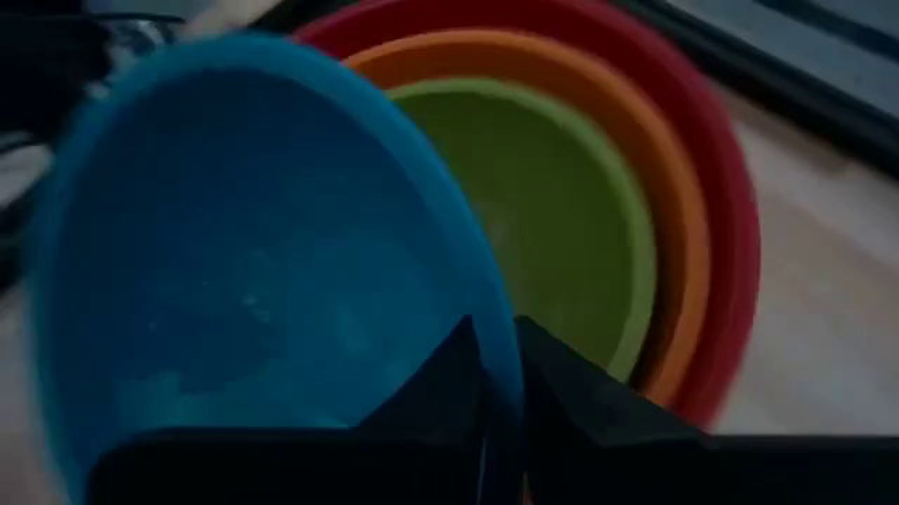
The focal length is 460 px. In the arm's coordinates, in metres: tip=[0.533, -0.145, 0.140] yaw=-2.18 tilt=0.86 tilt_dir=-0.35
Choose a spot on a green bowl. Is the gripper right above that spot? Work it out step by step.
Green bowl: pixel (554, 194)
Spot straight below the gripper: (495, 332)
Gap right in the picture ≈ 0.016 m
Gap up in the picture ≈ 0.079 m
Picture right, in the arm's axes = (cos(yaw), sin(yaw)) = (cos(-2.18), sin(-2.18)) = (-0.572, -0.820)
Picture up, in the arm's axes = (-sin(yaw), cos(yaw)) = (0.820, -0.572)
Move = gap right · picture right + gap up · picture up = 0.016 · (-0.572, -0.820) + 0.079 · (0.820, -0.572) = (0.056, -0.058) m
Goal = tip + move = (0.533, -0.145) + (0.056, -0.058) = (0.589, -0.203) m
Distance to move = √(0.056² + (-0.058)²) = 0.081 m
Lined up (within 0.02 m)? 0.081 ≥ 0.02, so no
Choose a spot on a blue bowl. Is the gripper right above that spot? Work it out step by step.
Blue bowl: pixel (267, 267)
Spot straight below the gripper: (495, 332)
Gap right in the picture ≈ -0.074 m
Gap up in the picture ≈ 0.030 m
Picture right, in the arm's axes = (cos(yaw), sin(yaw)) = (cos(-2.18), sin(-2.18)) = (-0.572, -0.820)
Picture up, in the arm's axes = (-sin(yaw), cos(yaw)) = (0.820, -0.572)
Move = gap right · picture right + gap up · picture up = -0.074 · (-0.572, -0.820) + 0.030 · (0.820, -0.572) = (0.067, 0.044) m
Goal = tip + move = (0.533, -0.145) + (0.067, 0.044) = (0.600, -0.101) m
Distance to move = √(0.067² + 0.044²) = 0.080 m
Lined up (within 0.02 m)? 0.080 ≥ 0.02, so no
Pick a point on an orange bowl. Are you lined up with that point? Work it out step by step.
Orange bowl: pixel (523, 58)
Spot straight below the gripper: (495, 332)
Gap right in the picture ≈ 0.011 m
Gap up in the picture ≈ 0.137 m
Picture right, in the arm's axes = (cos(yaw), sin(yaw)) = (cos(-2.18), sin(-2.18)) = (-0.572, -0.820)
Picture up, in the arm's axes = (-sin(yaw), cos(yaw)) = (0.820, -0.572)
Move = gap right · picture right + gap up · picture up = 0.011 · (-0.572, -0.820) + 0.137 · (0.820, -0.572) = (0.106, -0.087) m
Goal = tip + move = (0.533, -0.145) + (0.106, -0.087) = (0.639, -0.232) m
Distance to move = √(0.106² + (-0.087)²) = 0.137 m
Lined up (within 0.02 m)? 0.137 ≥ 0.02, so no
